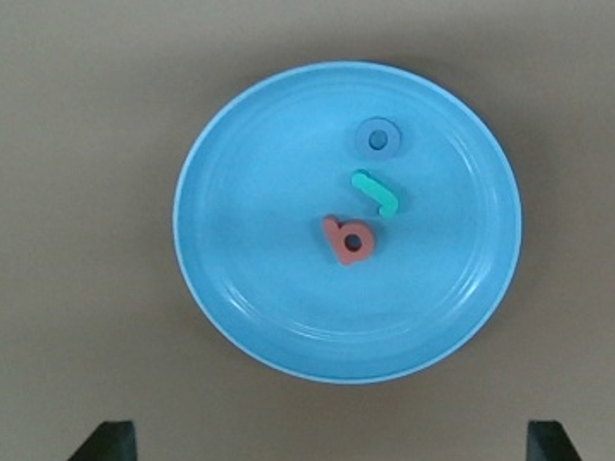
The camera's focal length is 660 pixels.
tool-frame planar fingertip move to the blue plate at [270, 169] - 5.1 centimetres left, 5.1 centimetres up
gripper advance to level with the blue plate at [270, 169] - 22.5 centimetres
